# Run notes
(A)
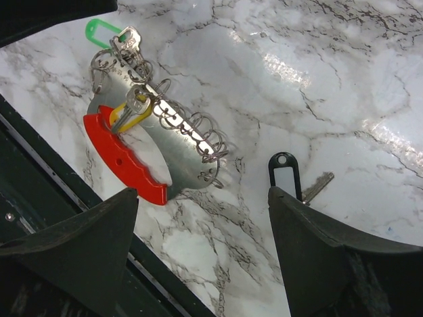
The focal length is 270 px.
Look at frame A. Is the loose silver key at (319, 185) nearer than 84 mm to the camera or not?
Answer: no
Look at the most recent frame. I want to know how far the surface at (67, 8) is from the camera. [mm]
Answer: 115
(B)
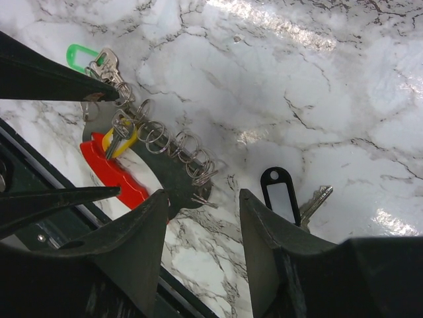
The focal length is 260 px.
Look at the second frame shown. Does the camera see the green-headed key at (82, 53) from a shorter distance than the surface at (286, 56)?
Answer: no
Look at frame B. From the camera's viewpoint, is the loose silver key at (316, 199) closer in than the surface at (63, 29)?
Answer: yes
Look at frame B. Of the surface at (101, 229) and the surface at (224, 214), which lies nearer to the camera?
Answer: surface at (101, 229)
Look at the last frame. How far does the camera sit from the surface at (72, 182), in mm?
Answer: 296
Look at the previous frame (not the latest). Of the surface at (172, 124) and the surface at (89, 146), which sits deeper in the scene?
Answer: surface at (89, 146)
